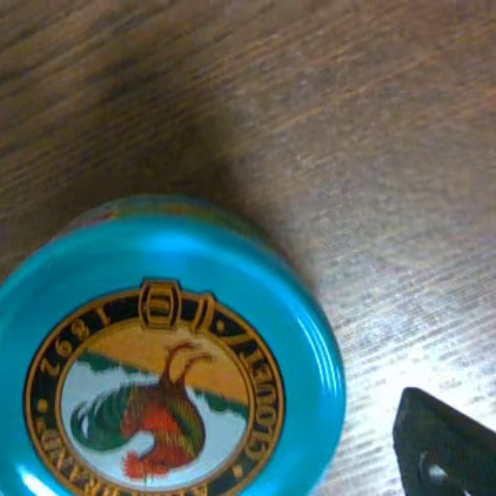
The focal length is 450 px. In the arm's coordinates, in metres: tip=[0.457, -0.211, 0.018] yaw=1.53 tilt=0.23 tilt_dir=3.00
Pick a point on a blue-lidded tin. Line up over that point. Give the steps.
Blue-lidded tin: pixel (155, 352)
Where the gripper would land: (182, 410)
Offset right in the image ~ -0.006 m
Offset up in the image ~ 0.018 m
Image right, in the arm's axes = (cos(yaw), sin(yaw)) = (cos(1.53), sin(1.53)) = (0.041, 0.999)
Image up, in the arm's axes = (-sin(yaw), cos(yaw)) = (-0.999, 0.041)
Move = offset right * image right + offset up * image up = -0.006 * (0.041, 0.999) + 0.018 * (-0.999, 0.041) = (-0.018, -0.005) m
Target = tip + move = (0.457, -0.211) + (-0.018, -0.005) = (0.439, -0.216) m
Length of the move = sqrt((-0.018)**2 + (-0.005)**2) = 0.019 m
Lined up before moving (within 0.02 m)? 0.019 < 0.02, so yes
